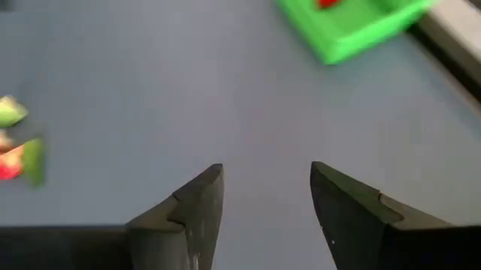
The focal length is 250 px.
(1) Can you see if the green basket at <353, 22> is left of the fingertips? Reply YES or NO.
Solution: NO
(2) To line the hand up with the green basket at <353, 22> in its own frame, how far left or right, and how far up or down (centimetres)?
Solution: 12.2 right, then 8.0 up
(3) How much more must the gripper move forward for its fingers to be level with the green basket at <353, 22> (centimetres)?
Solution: 21.8
